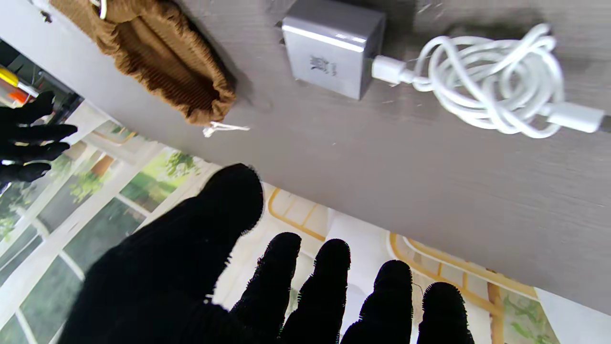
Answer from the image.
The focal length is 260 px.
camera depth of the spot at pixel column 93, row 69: 50 centimetres.
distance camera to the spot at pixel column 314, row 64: 16 centimetres.
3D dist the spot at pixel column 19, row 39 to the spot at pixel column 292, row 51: 76 centimetres.
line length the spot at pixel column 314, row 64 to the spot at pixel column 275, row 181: 44 centimetres.
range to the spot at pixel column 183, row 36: 23 centimetres.
